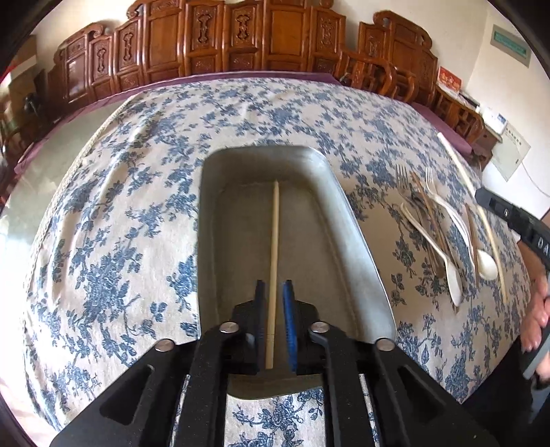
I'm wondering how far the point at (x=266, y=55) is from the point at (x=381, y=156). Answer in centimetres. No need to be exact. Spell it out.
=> One hundred six centimetres
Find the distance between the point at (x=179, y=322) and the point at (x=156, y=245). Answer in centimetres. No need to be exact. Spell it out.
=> Eight centimetres
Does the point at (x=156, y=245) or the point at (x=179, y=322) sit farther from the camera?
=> The point at (x=156, y=245)
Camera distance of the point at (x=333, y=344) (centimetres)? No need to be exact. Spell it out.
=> Seven centimetres
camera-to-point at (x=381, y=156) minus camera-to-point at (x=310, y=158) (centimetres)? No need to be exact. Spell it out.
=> Ten centimetres
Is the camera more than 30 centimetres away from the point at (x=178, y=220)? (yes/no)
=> No
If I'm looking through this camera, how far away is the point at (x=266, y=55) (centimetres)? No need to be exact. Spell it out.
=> Eighty-seven centimetres
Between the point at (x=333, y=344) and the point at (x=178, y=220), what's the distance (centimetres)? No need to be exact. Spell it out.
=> Twenty centimetres
